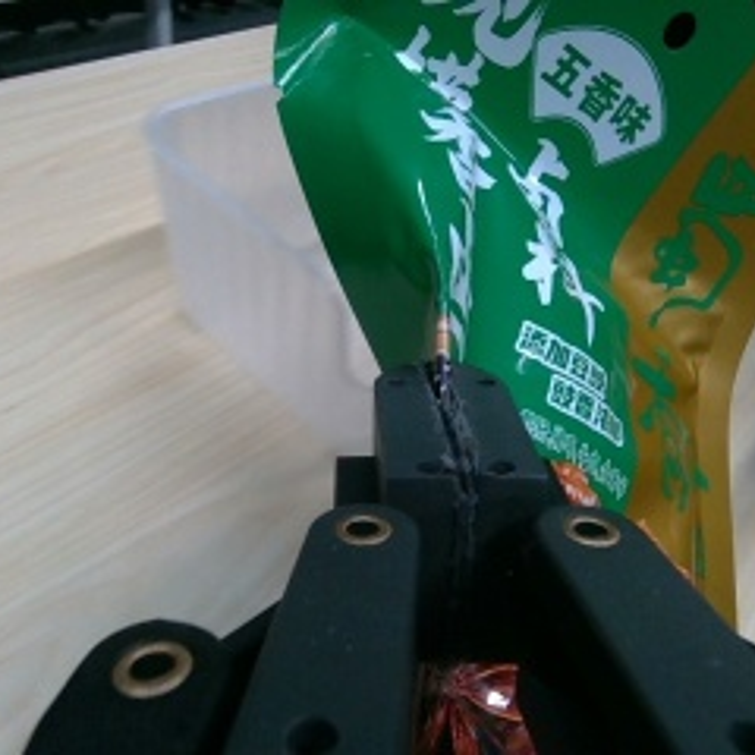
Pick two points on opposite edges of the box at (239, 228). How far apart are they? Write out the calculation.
Real span ≈ 14.5 cm
Edges: (192, 97), (314, 431)
Span in the image = √((314 - 192)² + (431 - 97)²) = 356 px
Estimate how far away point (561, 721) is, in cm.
6.8
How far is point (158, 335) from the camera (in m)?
0.309
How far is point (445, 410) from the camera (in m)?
0.095
